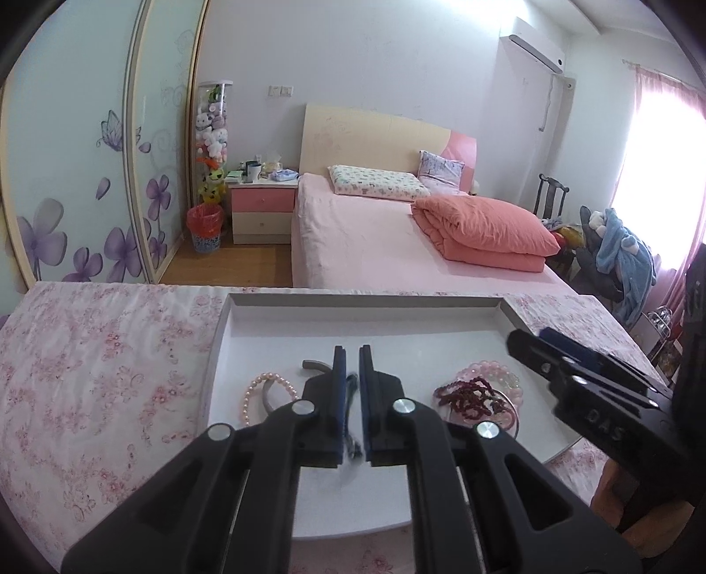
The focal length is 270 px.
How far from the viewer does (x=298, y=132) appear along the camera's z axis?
174.9cm

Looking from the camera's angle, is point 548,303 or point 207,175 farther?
point 207,175

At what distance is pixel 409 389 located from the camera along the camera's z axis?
22.4cm

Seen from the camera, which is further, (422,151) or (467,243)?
(422,151)

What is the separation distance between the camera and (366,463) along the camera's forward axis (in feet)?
0.538

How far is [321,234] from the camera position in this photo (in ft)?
3.773

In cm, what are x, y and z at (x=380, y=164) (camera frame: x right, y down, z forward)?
(22.1, -96.0, 194.1)

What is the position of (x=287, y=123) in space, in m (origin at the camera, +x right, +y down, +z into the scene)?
(-0.474, -1.207, 1.694)

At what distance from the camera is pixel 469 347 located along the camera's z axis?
277mm

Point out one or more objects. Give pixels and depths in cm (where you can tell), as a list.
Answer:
- bed [397, 239]: 122.7 cm
- pink bracelet [490, 369]
- pearl bracelet [254, 391]
- black bead string [347, 408]
- nightstand [263, 212]: 171.5 cm
- white shallow tray [366, 298]: 27.5 cm

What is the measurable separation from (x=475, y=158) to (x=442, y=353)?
7.736 ft

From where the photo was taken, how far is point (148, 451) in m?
0.129

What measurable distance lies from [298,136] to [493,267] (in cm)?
160.2

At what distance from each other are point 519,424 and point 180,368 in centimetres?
31.6

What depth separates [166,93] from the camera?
100.2cm

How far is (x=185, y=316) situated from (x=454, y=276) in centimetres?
99.4

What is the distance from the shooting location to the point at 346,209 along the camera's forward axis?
1.418m

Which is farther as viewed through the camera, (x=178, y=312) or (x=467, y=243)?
(x=467, y=243)
